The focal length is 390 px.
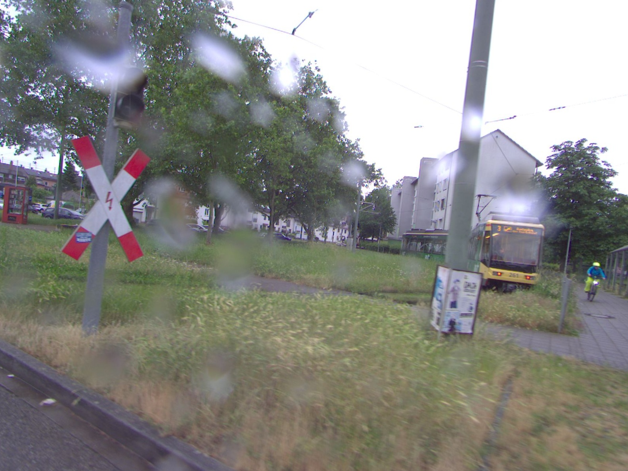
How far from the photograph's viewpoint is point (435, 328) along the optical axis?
577 cm

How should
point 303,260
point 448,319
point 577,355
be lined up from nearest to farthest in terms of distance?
point 448,319 < point 577,355 < point 303,260

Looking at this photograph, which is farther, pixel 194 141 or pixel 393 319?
pixel 194 141

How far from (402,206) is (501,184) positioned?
89.9 ft

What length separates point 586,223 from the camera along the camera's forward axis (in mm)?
32339

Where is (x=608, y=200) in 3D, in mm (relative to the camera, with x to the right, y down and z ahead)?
(25586, -2897, 33500)

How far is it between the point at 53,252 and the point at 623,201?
38.6 metres

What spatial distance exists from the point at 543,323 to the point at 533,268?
24.2 ft

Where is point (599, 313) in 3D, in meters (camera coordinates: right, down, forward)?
(9.14, 2.40, 12.25)

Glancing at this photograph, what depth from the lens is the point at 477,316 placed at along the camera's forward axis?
5.62m

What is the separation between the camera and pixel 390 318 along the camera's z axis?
5.38 meters

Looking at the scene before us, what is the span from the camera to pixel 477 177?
5513 mm

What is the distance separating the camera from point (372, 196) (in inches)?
2909

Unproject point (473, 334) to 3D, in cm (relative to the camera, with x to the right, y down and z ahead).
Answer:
(232, 140, 559)

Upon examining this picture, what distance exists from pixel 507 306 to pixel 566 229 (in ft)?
107

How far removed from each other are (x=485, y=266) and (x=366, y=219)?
54761 mm

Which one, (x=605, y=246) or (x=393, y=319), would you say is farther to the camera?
(x=605, y=246)

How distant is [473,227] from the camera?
544 cm

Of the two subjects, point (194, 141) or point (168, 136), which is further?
point (168, 136)

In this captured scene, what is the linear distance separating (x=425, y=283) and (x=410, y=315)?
29.2ft

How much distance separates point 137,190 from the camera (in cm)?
2773

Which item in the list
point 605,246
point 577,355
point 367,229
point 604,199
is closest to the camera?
point 577,355

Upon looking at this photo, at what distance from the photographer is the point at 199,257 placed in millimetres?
14253
